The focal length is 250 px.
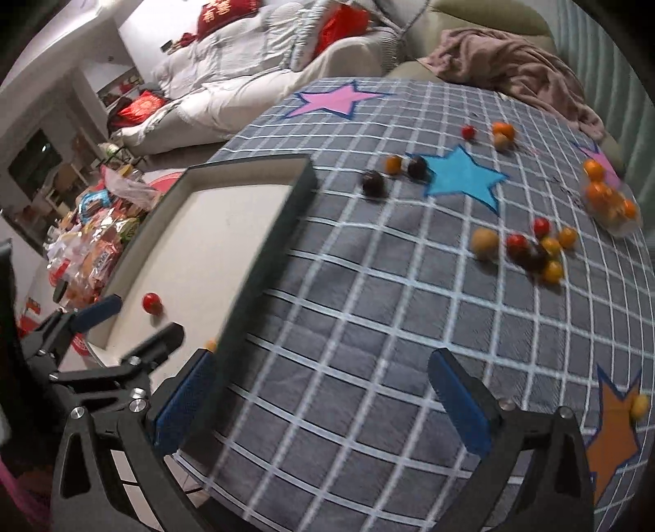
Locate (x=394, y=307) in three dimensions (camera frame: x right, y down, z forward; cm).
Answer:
(5.5, 2.1, 18.5)

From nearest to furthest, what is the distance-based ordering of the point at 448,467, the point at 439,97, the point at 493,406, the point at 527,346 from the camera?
1. the point at 493,406
2. the point at 448,467
3. the point at 527,346
4. the point at 439,97

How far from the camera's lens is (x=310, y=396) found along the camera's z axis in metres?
0.17

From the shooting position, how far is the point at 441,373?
0.09 m

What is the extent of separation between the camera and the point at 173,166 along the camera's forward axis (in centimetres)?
173.1

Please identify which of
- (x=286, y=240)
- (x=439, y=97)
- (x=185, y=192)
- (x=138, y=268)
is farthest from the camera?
(x=439, y=97)

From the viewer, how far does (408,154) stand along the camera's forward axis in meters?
0.27

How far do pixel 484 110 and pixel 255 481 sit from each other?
61.7 cm

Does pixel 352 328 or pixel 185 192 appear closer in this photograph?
pixel 352 328

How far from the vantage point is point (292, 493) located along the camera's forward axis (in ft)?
0.42

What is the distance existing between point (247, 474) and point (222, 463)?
22 millimetres

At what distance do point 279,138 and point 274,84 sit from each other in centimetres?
88.9

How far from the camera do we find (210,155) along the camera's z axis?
5.193 feet

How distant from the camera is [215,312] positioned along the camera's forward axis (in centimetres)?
21.3

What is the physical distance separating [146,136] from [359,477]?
2.51 metres

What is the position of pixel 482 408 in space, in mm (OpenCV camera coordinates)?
(52, 42, 62)

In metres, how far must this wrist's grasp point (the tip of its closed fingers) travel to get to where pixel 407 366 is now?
0.07

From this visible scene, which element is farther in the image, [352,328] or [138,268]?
[138,268]

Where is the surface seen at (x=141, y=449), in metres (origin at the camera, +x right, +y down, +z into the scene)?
(-0.049, 0.047, 0.044)

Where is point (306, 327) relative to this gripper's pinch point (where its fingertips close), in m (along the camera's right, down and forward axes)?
(-0.013, 0.000, 0.063)

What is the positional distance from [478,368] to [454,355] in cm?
2.2

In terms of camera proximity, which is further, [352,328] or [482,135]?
[482,135]

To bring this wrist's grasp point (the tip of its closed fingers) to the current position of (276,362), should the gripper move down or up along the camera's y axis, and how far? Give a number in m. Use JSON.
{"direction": "down", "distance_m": 0.026}

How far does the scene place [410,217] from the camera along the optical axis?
22.1 cm

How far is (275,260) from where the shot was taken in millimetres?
226

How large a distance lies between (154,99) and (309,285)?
9.388ft

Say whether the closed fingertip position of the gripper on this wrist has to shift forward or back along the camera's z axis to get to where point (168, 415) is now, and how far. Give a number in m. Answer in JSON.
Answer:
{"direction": "back", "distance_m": 0.066}
